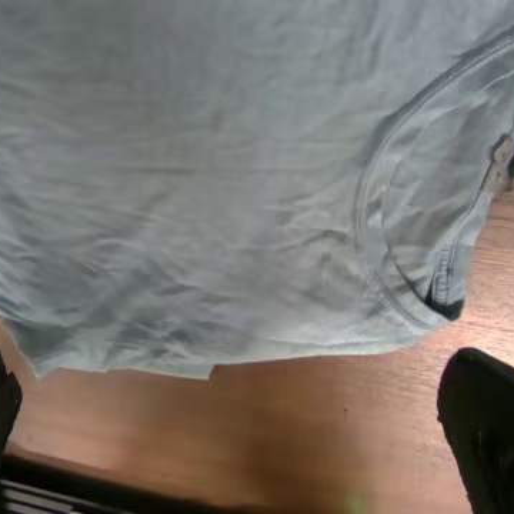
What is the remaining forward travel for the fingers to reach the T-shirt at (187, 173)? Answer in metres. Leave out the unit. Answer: 0.226
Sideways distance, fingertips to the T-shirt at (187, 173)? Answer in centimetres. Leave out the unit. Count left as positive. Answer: +2.6
